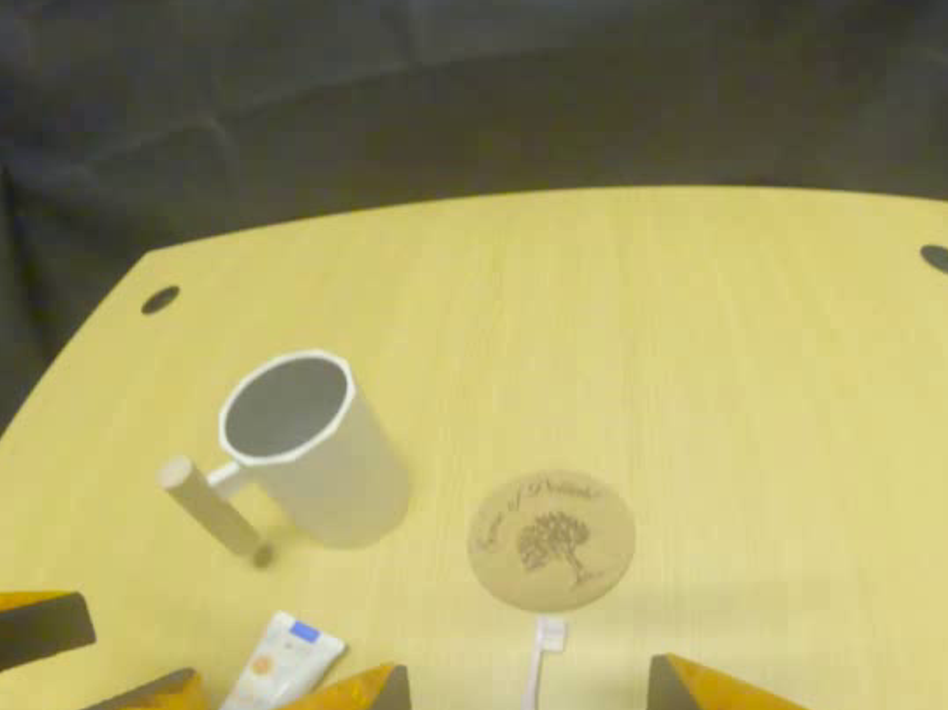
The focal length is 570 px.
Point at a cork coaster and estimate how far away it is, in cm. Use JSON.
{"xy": [556, 533], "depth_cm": 28.4}
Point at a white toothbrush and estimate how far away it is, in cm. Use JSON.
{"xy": [547, 624], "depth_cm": 25.3}
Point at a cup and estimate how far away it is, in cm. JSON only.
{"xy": [282, 422], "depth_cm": 28.4}
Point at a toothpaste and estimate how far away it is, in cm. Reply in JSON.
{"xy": [289, 659], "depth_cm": 23.4}
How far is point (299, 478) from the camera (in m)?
0.233
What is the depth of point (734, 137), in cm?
49.6
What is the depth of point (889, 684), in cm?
19.4
